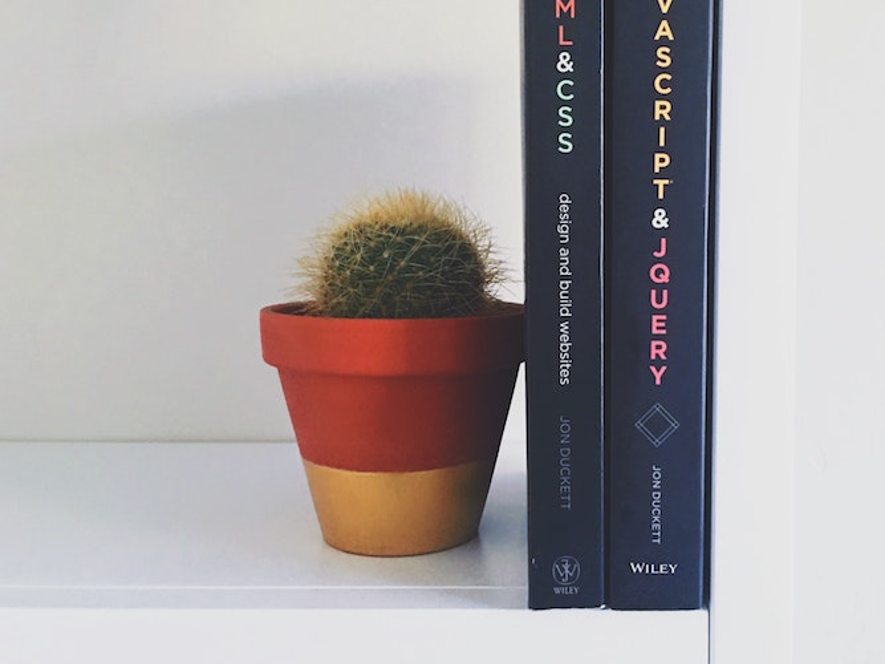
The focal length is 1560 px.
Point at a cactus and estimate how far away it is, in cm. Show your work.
Position in the image: (401, 262)
Edge pixels: (303, 270), (491, 254)
Size in pixels = √((491 − 303)² + (270 − 254)²) = 189 px
Real size ≈ 6.7 cm
Depth = focal length × real size / size in pixels = 1560 × 6.7 / 189 = 55.3 cm
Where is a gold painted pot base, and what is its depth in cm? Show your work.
Position in the image: (398, 507)
Edge pixels: (316, 509), (484, 503)
Size in pixels = √((484 − 316)² + (509 − 503)²) = 168 px
Real size ≈ 5.9 cm
Depth = focal length × real size / size in pixels = 1560 × 5.9 / 168 = 54.8 cm
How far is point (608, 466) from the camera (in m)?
0.488
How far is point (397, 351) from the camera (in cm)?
52.3
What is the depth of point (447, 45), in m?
0.726
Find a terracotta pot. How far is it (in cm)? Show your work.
Position in the image: (396, 420)
Edge pixels: (364, 319), (438, 550)
Size in pixels = √((438 − 364)² + (550 − 319)²) = 243 px
Real size ≈ 8.4 cm
Depth = focal length × real size / size in pixels = 1560 × 8.4 / 243 = 53.9 cm
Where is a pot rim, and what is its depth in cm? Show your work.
Position in the image: (392, 341)
Edge pixels: (262, 341), (524, 347)
Size in pixels = √((524 − 262)² + (347 − 341)²) = 262 px
Real size ≈ 8.9 cm
Depth = focal length × real size / size in pixels = 1560 × 8.9 / 262 = 53.0 cm
